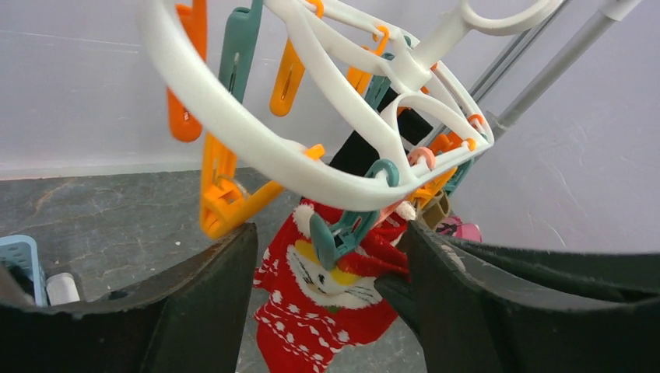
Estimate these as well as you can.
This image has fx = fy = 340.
### Quick one: fingertip distance to the teal clip at <243, 21>? Use inches. Just the number.
4.3

